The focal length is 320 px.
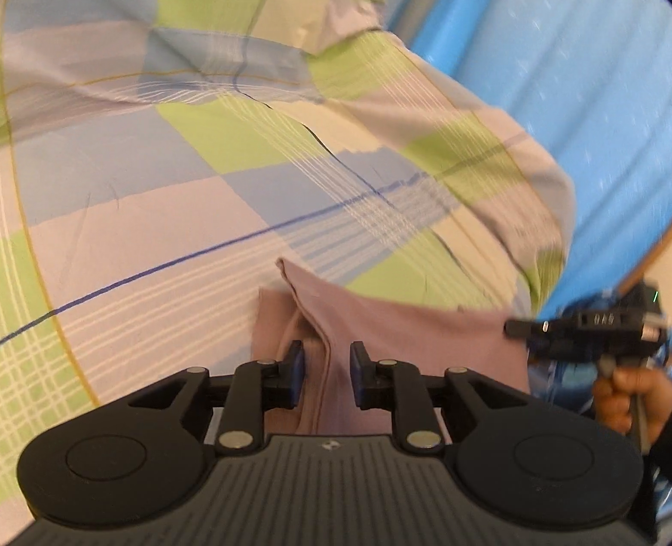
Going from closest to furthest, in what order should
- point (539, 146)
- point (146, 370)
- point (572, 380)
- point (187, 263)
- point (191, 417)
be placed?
point (191, 417) < point (146, 370) < point (187, 263) < point (539, 146) < point (572, 380)

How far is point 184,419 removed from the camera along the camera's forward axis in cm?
6.4

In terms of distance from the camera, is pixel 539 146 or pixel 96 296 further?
pixel 539 146

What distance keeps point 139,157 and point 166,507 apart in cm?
27.1

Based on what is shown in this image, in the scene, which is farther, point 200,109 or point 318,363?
point 200,109

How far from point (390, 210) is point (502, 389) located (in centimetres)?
29.5

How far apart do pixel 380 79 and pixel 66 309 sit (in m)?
0.553

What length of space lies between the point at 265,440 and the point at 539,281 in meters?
0.543

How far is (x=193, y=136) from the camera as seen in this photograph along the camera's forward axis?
27.6 centimetres

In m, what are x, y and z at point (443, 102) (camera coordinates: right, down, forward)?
(0.180, -0.284, 0.458)

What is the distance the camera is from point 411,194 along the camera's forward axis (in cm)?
40.3

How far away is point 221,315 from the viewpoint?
175 mm

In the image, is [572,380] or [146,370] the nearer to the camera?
[146,370]

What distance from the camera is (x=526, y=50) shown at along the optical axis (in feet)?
1.498

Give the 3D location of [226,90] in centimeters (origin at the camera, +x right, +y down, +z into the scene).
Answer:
(-15.0, -25.1, 37.2)

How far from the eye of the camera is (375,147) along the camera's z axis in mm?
456

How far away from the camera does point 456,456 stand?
54mm

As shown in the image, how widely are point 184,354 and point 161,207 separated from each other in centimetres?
11.7

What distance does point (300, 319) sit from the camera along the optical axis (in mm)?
176

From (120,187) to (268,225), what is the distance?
123 millimetres

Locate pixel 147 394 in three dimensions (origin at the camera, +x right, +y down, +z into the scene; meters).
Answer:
(-0.051, 0.033, 0.072)

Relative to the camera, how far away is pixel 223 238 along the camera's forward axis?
214 mm

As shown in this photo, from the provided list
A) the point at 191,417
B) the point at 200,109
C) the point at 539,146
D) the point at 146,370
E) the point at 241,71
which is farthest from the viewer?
the point at 539,146
